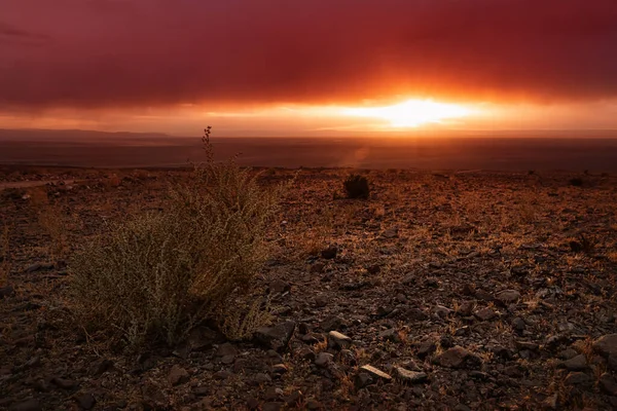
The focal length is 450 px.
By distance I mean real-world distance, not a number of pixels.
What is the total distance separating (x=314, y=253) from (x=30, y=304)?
4117 millimetres

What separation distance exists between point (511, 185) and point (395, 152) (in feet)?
194

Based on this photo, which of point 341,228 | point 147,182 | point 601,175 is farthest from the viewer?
point 601,175

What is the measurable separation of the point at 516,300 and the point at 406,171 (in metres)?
23.8

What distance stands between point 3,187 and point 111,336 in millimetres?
19000

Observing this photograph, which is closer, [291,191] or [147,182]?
[291,191]

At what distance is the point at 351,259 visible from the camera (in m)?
7.27

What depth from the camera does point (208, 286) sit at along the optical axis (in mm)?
4520

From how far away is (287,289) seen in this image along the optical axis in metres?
5.87

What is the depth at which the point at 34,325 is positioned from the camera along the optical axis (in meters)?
4.69

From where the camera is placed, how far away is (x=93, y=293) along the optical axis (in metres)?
4.37

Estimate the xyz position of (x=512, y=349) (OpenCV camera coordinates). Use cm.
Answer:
(192, 136, 425)

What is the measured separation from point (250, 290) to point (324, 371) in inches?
74.8

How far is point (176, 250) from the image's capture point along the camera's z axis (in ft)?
13.7

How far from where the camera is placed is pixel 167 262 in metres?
4.32

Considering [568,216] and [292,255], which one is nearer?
[292,255]

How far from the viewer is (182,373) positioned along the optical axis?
149 inches

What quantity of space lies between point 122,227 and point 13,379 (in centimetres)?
163

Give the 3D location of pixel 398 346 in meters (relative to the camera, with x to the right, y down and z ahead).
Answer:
(0.87, 1.37, 4.38)

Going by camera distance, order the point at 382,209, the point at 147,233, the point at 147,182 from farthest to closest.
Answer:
1. the point at 147,182
2. the point at 382,209
3. the point at 147,233

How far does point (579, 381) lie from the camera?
367 cm

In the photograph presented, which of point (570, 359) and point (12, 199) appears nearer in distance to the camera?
point (570, 359)

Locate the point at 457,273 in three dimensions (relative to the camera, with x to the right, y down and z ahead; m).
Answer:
(2.11, 0.97, 6.42)
